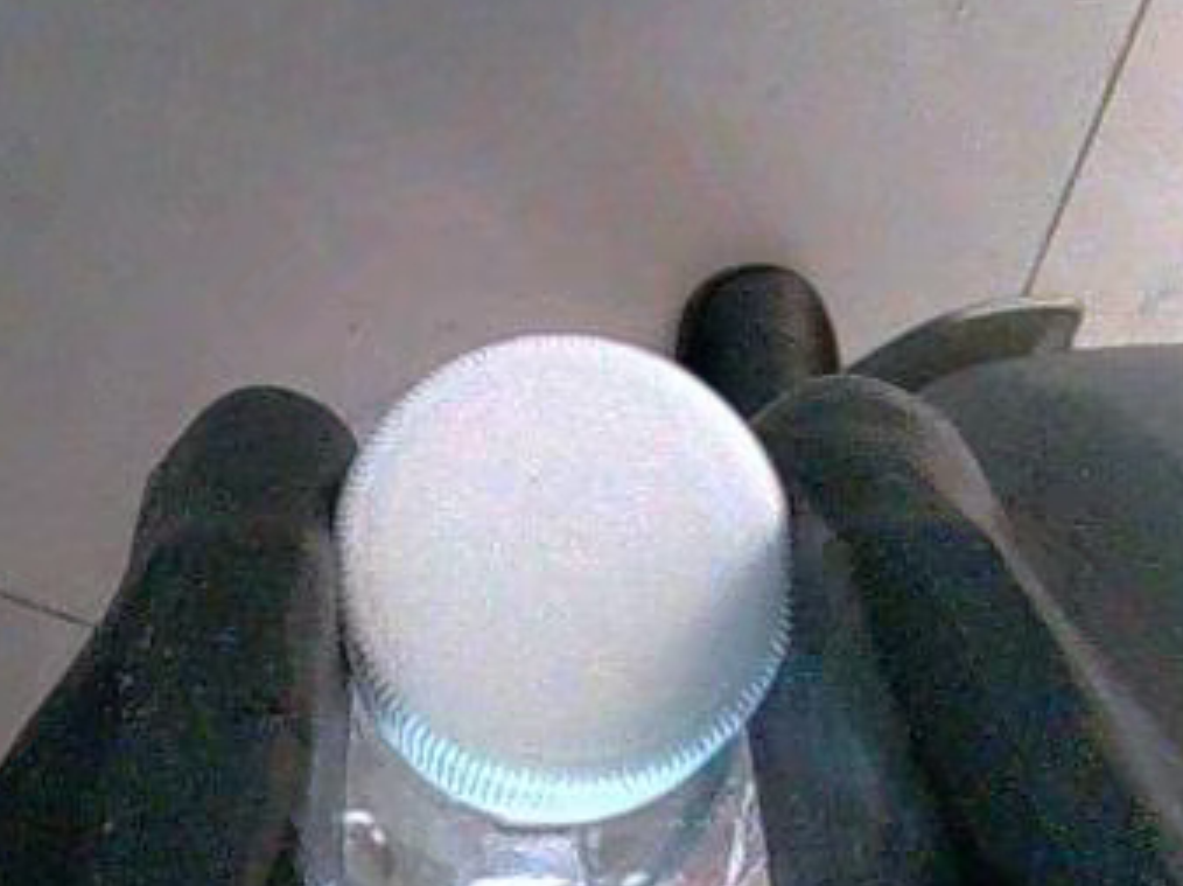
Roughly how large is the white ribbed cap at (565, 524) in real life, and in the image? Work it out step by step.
Physical size ≈ 2.9 cm
Opposite edges: (565, 337), (565, 824)
Size in pixels = 824 - 337 = 487 px
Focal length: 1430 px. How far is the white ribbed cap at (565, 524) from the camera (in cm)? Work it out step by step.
Distance = focal length · physical size / size in pixels = 1430 · 2.9 / 487 = 8.5 cm
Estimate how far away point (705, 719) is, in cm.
8.2
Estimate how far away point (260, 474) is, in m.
0.087
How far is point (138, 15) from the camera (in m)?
0.616
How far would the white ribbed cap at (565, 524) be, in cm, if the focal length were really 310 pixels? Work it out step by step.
Distance = focal length · physical size / size in pixels = 310 · 2.9 / 487 = 1.8 cm
